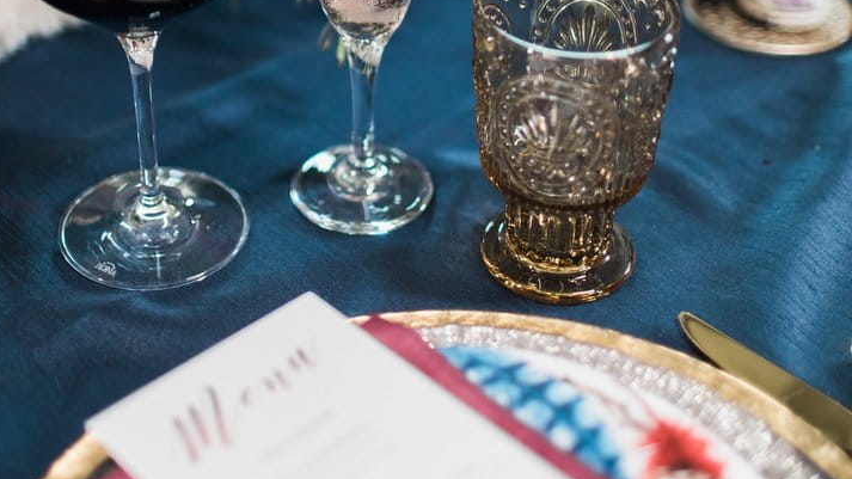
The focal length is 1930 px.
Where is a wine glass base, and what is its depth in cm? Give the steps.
Location: (148, 250)
Opposite edges: (60, 243), (247, 222)
Size in pixels = sqrt((247 - 60)^2 + (243 - 222)^2) = 188 px
Physical size ≈ 8.0 cm
Depth = focal length * physical size / size in pixels = 1930 * 8.0 / 188 = 82.1 cm
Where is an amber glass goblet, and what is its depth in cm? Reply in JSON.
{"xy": [569, 116], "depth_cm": 74.7}
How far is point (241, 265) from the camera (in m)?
0.797
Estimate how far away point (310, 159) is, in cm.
86.5
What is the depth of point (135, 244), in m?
0.810
